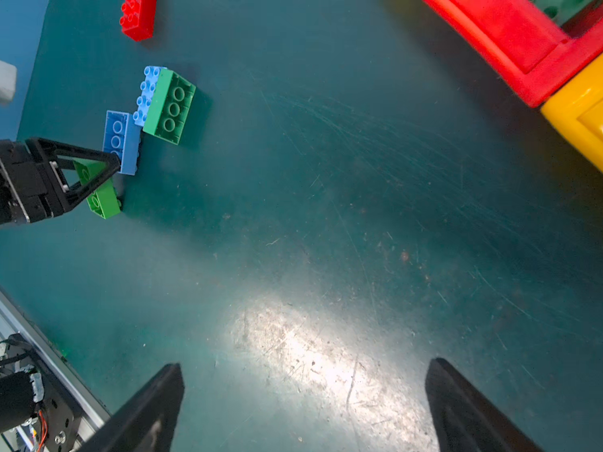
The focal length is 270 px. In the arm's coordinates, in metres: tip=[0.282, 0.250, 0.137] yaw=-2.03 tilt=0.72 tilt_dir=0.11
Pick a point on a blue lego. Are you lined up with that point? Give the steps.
Blue lego: at (122, 133)
Going straight down, the gripper lands at: (359, 315)
Error right in the image ~ -0.264 m
Error up in the image ~ 0.180 m
Image right, in the arm's axes = (cos(yaw), sin(yaw)) = (cos(-2.03), sin(-2.03)) = (-0.443, -0.896)
Image up, in the arm's axes = (-sin(yaw), cos(yaw)) = (0.896, -0.443)
Move = error right * image right + error up * image up = -0.264 * (-0.443, -0.896) + 0.180 * (0.896, -0.443) = (0.278, 0.157) m
Goal = tip + move = (0.282, 0.250) + (0.278, 0.157) = (0.560, 0.407) m
Length of the move = sqrt(0.278**2 + 0.157**2) = 0.319 m
Lined up (within 0.02 m)? 0.319 >= 0.02, so no
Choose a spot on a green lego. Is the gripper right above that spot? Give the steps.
Green lego: at (173, 96)
Going straight down, the gripper lands at: (359, 315)
Error right in the image ~ -0.179 m
Error up in the image ~ 0.199 m
Image right, in the arm's axes = (cos(yaw), sin(yaw)) = (cos(-2.03), sin(-2.03)) = (-0.443, -0.896)
Image up, in the arm's axes = (-sin(yaw), cos(yaw)) = (0.896, -0.443)
Move = error right * image right + error up * image up = -0.179 * (-0.443, -0.896) + 0.199 * (0.896, -0.443) = (0.258, 0.072) m
Goal = tip + move = (0.282, 0.250) + (0.258, 0.072) = (0.540, 0.322) m
Length of the move = sqrt(0.258**2 + 0.072**2) = 0.268 m
Lined up (within 0.02 m)? 0.268 >= 0.02, so no
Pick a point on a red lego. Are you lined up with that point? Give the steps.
Red lego: at (144, 17)
Going straight down, the gripper lands at: (359, 315)
Error right in the image ~ -0.240 m
Error up in the image ~ 0.312 m
Image right, in the arm's axes = (cos(yaw), sin(yaw)) = (cos(-2.03), sin(-2.03)) = (-0.443, -0.896)
Image up, in the arm's axes = (-sin(yaw), cos(yaw)) = (0.896, -0.443)
Move = error right * image right + error up * image up = -0.240 * (-0.443, -0.896) + 0.312 * (0.896, -0.443) = (0.386, 0.077) m
Goal = tip + move = (0.282, 0.250) + (0.386, 0.077) = (0.668, 0.327) m
Length of the move = sqrt(0.386**2 + 0.077**2) = 0.394 m
Lined up (within 0.02 m)? 0.394 >= 0.02, so no
